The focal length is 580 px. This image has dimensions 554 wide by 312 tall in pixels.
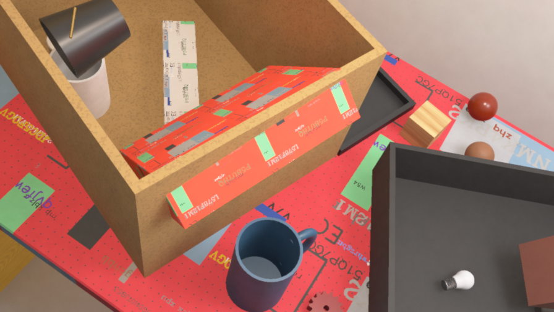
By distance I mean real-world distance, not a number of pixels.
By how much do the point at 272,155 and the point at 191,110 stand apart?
0.168 metres

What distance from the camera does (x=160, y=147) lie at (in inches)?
23.80

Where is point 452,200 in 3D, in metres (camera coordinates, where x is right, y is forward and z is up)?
(0.237, 0.784, -0.061)

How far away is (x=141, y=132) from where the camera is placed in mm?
760

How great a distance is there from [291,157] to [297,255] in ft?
0.357

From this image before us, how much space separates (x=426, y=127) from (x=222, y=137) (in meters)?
0.367

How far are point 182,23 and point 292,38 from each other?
0.180 m

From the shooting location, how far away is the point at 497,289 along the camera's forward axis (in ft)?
2.394

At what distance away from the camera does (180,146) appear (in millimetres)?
575

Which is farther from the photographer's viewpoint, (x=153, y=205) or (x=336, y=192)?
(x=336, y=192)

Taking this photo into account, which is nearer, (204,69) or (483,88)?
(204,69)

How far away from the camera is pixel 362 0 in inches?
43.72

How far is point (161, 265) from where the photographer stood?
0.672 meters

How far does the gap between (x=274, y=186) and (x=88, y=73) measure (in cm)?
29.0

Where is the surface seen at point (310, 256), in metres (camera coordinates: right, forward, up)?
(0.041, 0.715, -0.124)

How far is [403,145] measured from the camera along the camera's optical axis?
0.729 metres

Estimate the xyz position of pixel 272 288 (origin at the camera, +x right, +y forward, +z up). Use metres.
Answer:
(-0.005, 0.591, -0.134)

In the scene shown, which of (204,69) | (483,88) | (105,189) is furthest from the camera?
(483,88)

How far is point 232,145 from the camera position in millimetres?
534

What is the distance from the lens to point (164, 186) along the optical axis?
0.506m

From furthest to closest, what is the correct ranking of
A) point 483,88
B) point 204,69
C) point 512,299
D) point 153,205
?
point 483,88, point 204,69, point 512,299, point 153,205

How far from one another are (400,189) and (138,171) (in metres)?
0.358

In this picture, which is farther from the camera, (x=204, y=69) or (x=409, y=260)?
(x=204, y=69)
